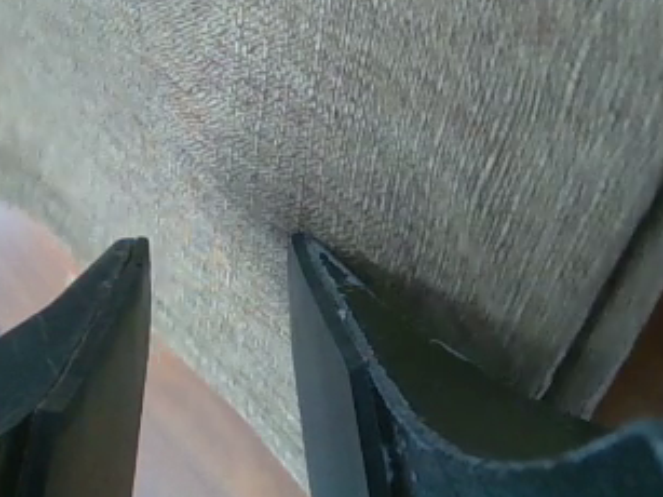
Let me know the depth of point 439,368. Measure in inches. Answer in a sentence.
The estimated depth of point 439,368 from the camera is 3.7 in.
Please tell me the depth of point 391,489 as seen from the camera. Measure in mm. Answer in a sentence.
Looking through the camera, point 391,489 is about 68 mm away.
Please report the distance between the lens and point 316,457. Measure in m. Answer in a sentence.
Measured from the camera, point 316,457 is 0.121 m away.
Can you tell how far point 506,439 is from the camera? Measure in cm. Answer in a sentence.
Relative to the camera, point 506,439 sits at a depth of 7.4 cm.
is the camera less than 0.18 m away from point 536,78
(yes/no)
yes
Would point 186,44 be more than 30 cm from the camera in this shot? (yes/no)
no
